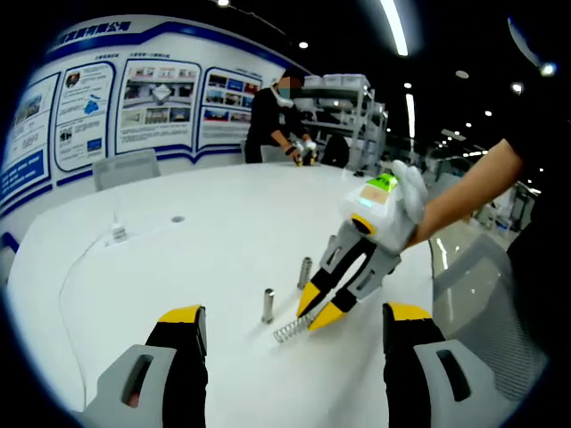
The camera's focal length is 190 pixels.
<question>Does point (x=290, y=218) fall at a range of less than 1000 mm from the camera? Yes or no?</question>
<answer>Yes.</answer>
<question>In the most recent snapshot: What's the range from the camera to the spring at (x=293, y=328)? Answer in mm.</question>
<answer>216 mm.</answer>
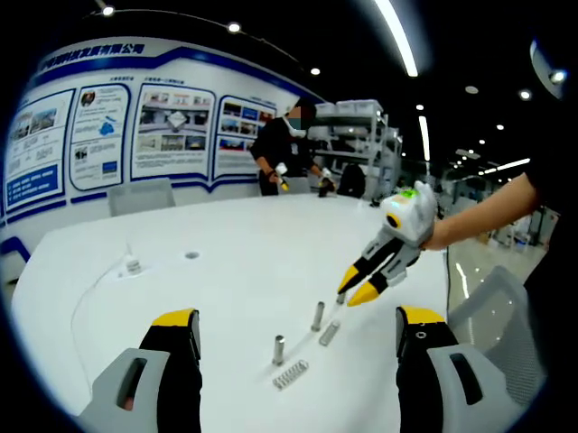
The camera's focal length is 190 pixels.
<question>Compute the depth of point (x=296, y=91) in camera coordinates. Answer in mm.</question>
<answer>2730 mm.</answer>
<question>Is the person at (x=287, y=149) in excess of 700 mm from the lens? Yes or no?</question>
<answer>Yes.</answer>
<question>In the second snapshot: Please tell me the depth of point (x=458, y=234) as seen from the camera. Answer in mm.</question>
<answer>229 mm.</answer>
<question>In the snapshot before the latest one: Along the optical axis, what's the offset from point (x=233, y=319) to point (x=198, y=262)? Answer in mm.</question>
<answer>91 mm.</answer>
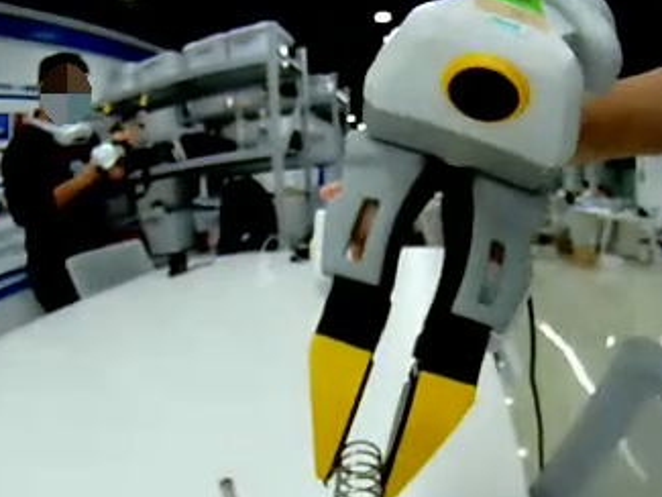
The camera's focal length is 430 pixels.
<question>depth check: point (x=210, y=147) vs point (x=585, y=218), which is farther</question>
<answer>Point (x=585, y=218).</answer>
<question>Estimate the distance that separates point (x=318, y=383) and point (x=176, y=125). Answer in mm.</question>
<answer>3829 mm.</answer>
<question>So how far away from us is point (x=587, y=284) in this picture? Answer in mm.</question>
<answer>3635 mm.</answer>
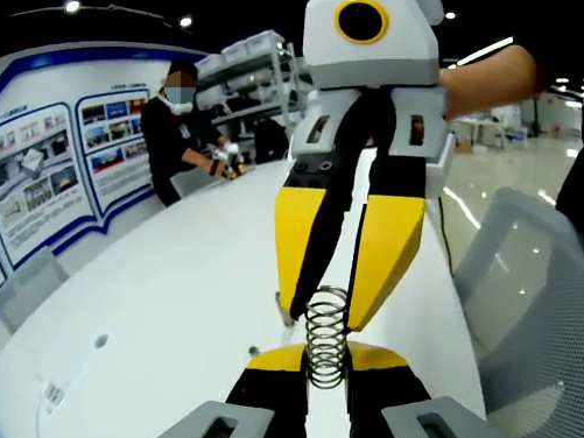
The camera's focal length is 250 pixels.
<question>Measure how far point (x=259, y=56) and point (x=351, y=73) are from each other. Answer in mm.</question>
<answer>2474 mm.</answer>
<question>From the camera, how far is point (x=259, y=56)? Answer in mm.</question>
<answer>2038 mm.</answer>
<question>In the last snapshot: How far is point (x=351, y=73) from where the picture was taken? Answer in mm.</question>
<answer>121 mm.</answer>
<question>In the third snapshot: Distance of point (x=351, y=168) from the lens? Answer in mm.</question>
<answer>164 mm.</answer>
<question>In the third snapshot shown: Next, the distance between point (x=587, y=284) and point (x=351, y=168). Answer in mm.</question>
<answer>4260 mm.</answer>
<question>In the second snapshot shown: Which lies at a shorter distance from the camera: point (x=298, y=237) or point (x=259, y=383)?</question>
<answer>Point (x=259, y=383).</answer>
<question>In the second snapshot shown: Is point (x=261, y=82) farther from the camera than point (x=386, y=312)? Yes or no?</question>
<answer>Yes.</answer>
